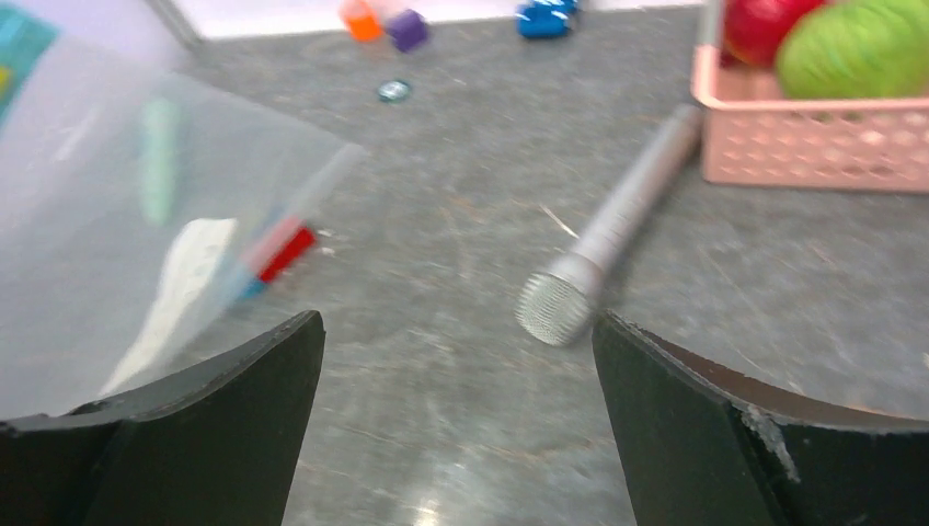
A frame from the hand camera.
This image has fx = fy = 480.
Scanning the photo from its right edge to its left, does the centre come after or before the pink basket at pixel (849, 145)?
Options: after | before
after
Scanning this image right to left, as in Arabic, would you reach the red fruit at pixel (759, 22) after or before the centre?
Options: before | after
before
